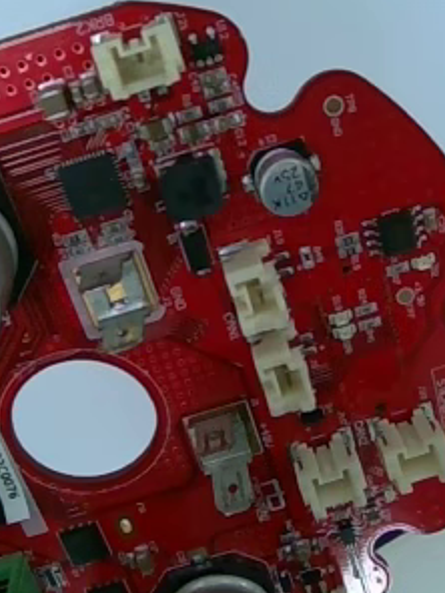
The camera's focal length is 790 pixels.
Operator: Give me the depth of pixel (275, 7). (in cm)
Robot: About 16.3 cm.
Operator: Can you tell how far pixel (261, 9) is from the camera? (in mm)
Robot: About 163 mm.
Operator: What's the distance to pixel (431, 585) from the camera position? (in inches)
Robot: About 10.6 in.
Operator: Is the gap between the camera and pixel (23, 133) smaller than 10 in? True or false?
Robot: True.
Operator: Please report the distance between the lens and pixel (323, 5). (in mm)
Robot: About 166 mm.
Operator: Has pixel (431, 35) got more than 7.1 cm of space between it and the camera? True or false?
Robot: True.
